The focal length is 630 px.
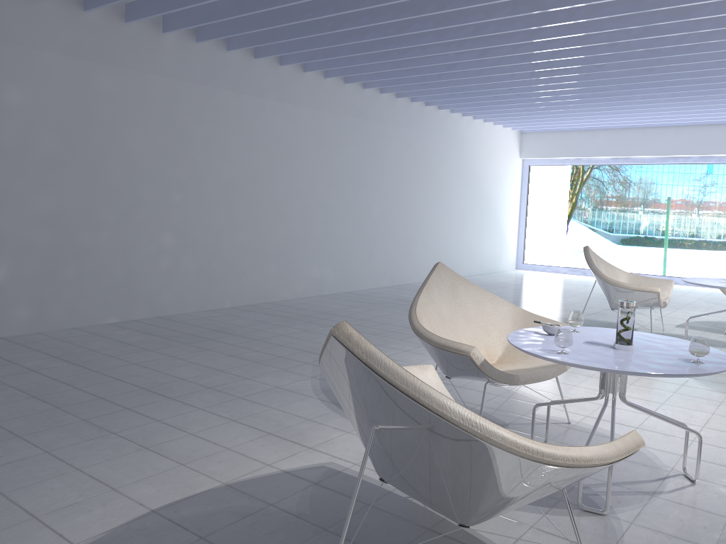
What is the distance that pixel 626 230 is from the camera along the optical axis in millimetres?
11882

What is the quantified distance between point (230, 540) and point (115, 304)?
376 cm

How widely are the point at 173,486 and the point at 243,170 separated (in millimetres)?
4347

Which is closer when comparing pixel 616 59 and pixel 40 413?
pixel 40 413

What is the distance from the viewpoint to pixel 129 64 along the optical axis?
5166mm

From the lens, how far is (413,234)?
8745 millimetres

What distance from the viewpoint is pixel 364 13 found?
4.92 metres

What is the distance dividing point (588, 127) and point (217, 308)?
727 centimetres

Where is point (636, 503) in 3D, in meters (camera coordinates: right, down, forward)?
(1.00, 0.85, 2.29)

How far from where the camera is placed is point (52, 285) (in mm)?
4837

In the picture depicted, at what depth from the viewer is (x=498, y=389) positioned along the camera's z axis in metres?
3.71

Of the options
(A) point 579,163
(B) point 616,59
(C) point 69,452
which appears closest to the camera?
(C) point 69,452

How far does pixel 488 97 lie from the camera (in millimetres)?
8102

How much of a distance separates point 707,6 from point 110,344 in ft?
15.8

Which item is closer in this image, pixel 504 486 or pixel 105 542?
pixel 504 486

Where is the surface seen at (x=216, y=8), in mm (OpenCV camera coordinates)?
(-1149, -2072, 4934)

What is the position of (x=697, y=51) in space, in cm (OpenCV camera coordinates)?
(286, -189, 538)

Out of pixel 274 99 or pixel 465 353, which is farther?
pixel 274 99

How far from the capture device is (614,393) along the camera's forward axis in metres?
2.43

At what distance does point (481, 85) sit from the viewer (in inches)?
291

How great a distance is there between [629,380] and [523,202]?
7.70m

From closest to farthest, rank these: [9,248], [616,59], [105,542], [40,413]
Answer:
[105,542] → [40,413] → [9,248] → [616,59]

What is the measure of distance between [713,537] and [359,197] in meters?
6.04
